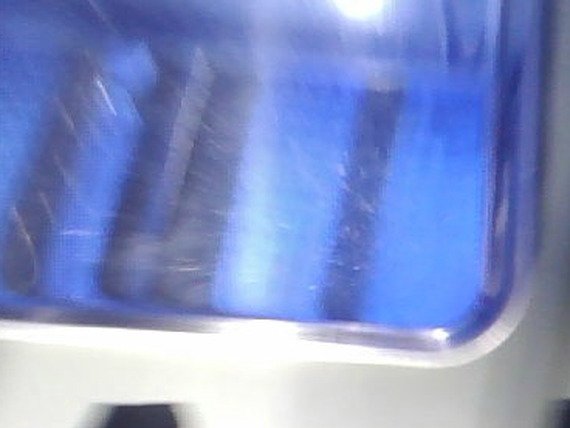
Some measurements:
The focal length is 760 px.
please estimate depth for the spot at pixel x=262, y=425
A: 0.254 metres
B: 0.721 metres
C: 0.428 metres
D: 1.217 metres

A: 0.254 metres

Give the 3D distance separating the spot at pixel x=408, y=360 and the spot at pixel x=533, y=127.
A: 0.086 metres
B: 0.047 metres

A: 0.086 metres

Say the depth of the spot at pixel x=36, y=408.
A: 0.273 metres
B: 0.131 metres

A: 0.273 metres

